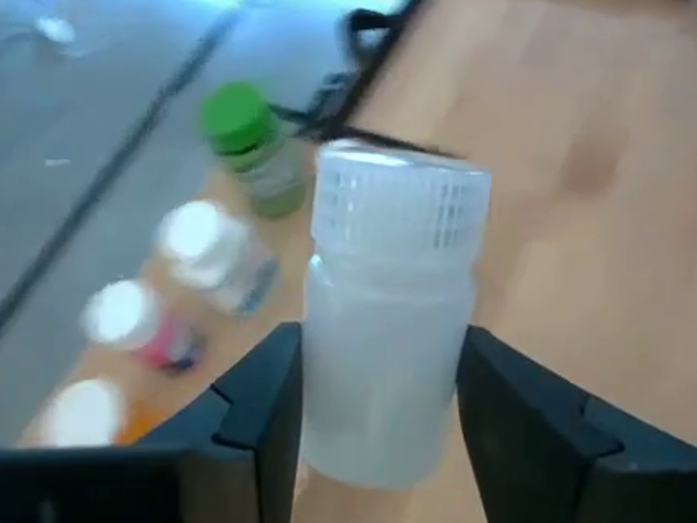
<question>which is deeper the spot at column 406, row 415 or the spot at column 660, row 157</question>
<answer>spot at column 660, row 157</answer>
<question>Please report the distance between the lens and the spot at column 426, row 277. Measure in mm. Leave out the unit.</question>
<answer>96</answer>
<question>Out of the spot at column 372, row 268 and the spot at column 25, row 301, which one is the farther away?</question>
<answer>spot at column 25, row 301</answer>
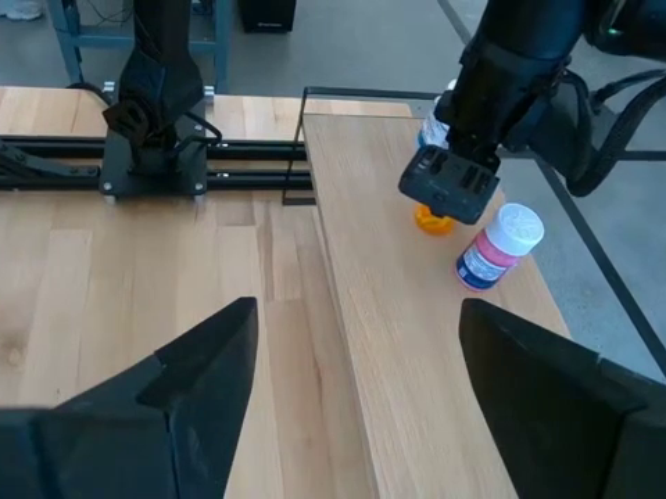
<question>which is deeper the spot at column 590, row 289 or the spot at column 654, row 58</question>
<answer>spot at column 590, row 289</answer>
<question>Please report the distance between the lens and the spot at column 125, row 458. Measure in mm. Leave out the unit.</question>
<answer>49</answer>
<question>Out of the spot at column 92, row 398 and the spot at column 583, row 182, which one is the farther away?</question>
<answer>spot at column 583, row 182</answer>
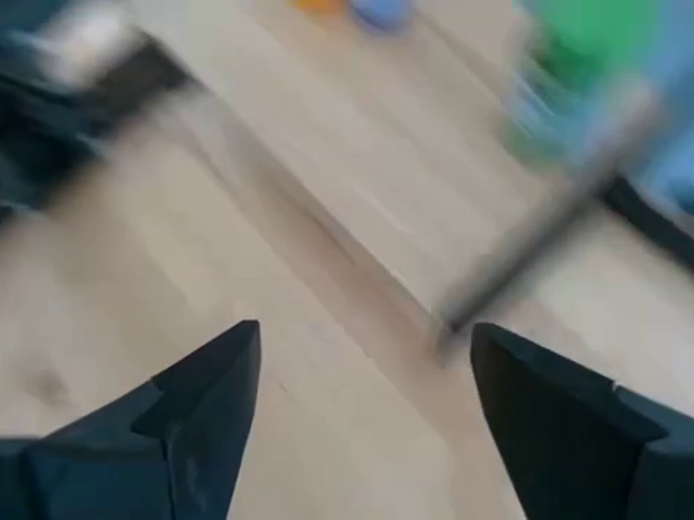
<question>which is deeper the spot at column 600, row 254 or the spot at column 152, row 120</question>
<answer>spot at column 152, row 120</answer>
<question>Please report the distance between the lens and the spot at column 625, row 188. Measure in mm. Leave out the unit.</question>
<answer>408</answer>
<question>Out of the spot at column 136, row 156 and the spot at column 558, row 338, which one is the farther away?</question>
<answer>spot at column 136, row 156</answer>
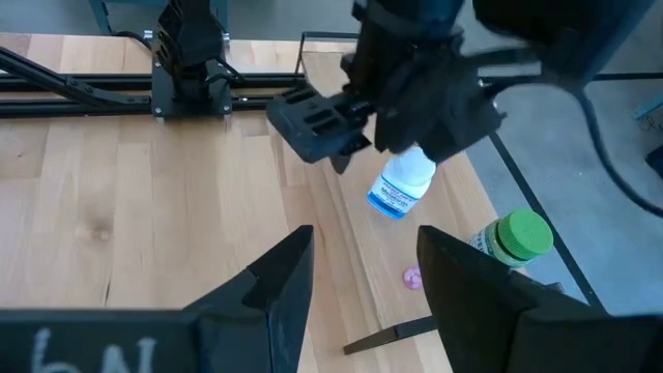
<question>which is deeper the spot at column 640, row 216 or the spot at column 645, row 304</question>
<answer>spot at column 640, row 216</answer>
<question>Please report the distance between the lens and the spot at column 634, row 151. Measure in mm. Leave out the unit.</question>
<answer>2066</answer>
<question>Out of the spot at column 647, row 72 and the spot at column 407, row 90, which one is the farther away?</question>
<answer>spot at column 647, row 72</answer>
